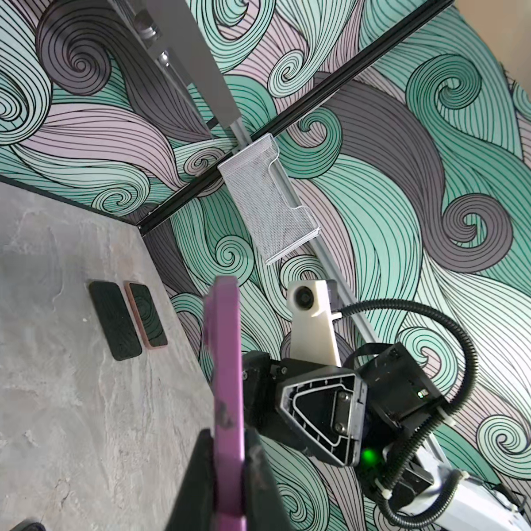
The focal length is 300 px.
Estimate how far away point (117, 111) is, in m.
0.555
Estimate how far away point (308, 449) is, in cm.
21.3
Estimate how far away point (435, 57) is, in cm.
70.3
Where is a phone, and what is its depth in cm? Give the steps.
Pixel: (140, 299)
Edge pixels: (135, 283), (157, 347)
Apparent size = sqrt((157 - 135)^2 + (347 - 283)^2) = 68 px
Physical size: about 14.5 cm
Depth = focal length * physical size / apparent size = 300 * 14.5 / 68 = 64.0 cm
